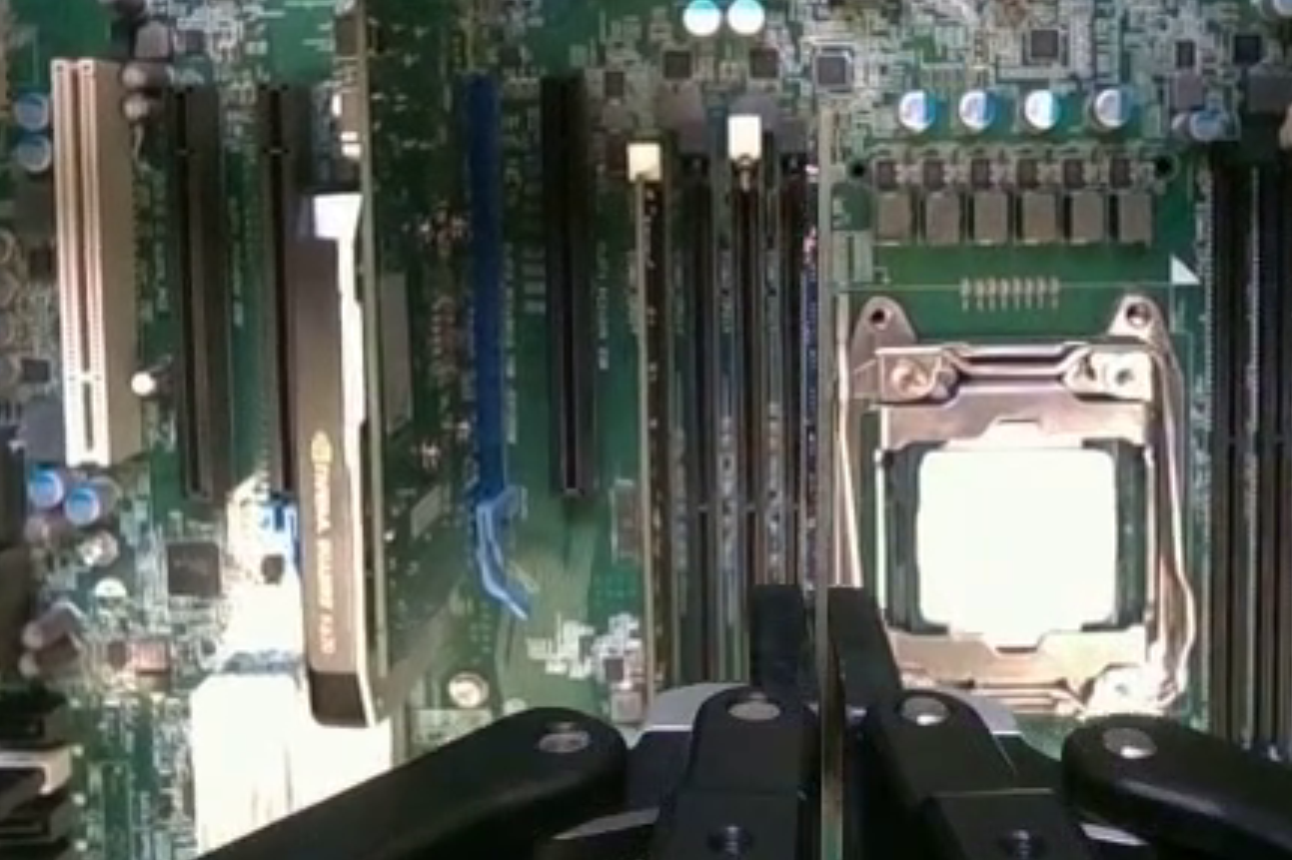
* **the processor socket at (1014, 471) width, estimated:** 7.4 cm
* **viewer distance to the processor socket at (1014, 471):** 25.4 cm
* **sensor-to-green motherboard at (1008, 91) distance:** 25.6 cm
